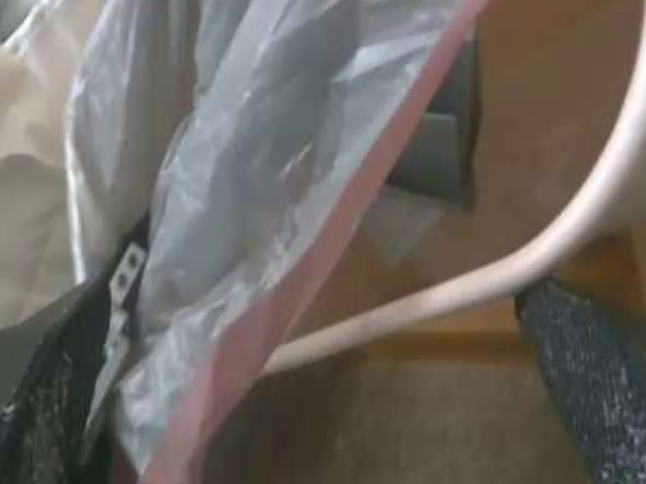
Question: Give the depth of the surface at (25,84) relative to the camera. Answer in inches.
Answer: That's 13.6 inches.

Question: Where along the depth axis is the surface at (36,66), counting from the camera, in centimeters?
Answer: Looks like 37.4 centimeters.

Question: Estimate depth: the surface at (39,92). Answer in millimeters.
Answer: That's 355 millimeters.

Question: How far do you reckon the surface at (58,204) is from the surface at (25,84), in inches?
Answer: Around 2.6 inches.

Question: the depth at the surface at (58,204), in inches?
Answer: The surface at (58,204) sits about 14.4 inches away.

